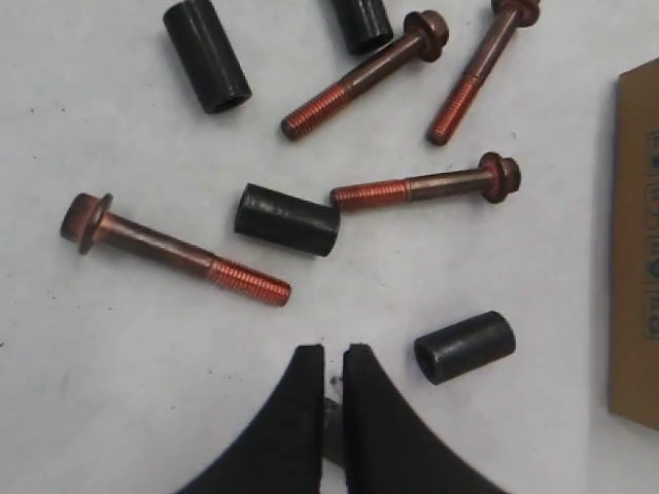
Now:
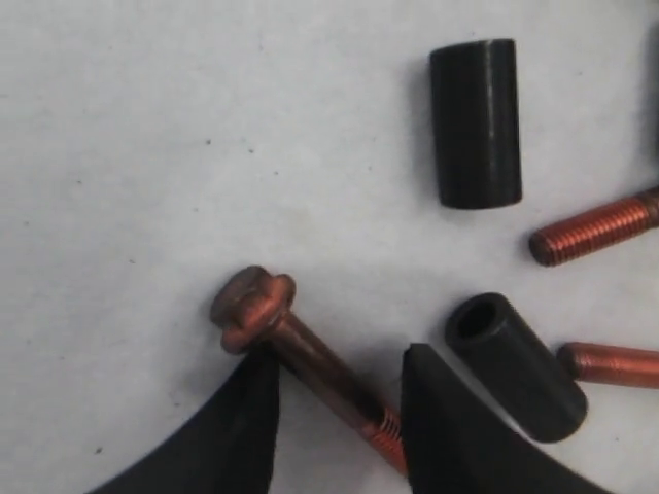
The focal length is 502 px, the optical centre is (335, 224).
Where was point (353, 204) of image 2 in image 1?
[149, 130]
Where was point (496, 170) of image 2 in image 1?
[224, 76]
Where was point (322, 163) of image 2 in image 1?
[118, 107]
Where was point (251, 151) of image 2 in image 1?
[63, 110]
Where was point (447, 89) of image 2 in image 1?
[178, 36]
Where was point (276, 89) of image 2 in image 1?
[71, 66]
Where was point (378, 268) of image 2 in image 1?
[181, 170]
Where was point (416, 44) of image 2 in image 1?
[158, 21]
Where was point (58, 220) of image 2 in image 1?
out of view
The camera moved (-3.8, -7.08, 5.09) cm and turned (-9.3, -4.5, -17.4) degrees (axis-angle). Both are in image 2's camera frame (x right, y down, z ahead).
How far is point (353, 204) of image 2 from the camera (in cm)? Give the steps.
In image 1: (149, 130)
Lens distortion: small
Corrected for the turn = (149, 130) rotated by (9.3, 4.5, 17.4) degrees = (233, -1)
Parallax in y = -1 - 204 = -205 px
Pixels from centre = -1 - 224 = -225 px
Depth = (focal length × move down - pixels from centre × move ahead) / parallax = (502 × (-7.08) - (-225) × 5.09) / (-205) = (-3554.16 - (-1145.25)) / (-205) = -2408.91 / (-205) = 11.8 cm
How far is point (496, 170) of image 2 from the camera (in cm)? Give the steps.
In image 1: (224, 76)
Lens distortion: small
Corrected for the turn = (224, 76) rotated by (9.3, 4.5, 17.4) degrees = (323, -37)
Parallax in y = -37 - 170 = -207 px
Pixels from centre = -37 - 224 = -261 px
Depth = (focal length × move down - pixels from centre × move ahead) / parallax = (502 × (-7.08) - (-261) × 5.09) / (-207) = (-3554.16 - (-1328.49)) / (-207) = -2225.67 / (-207) = 10.8 cm
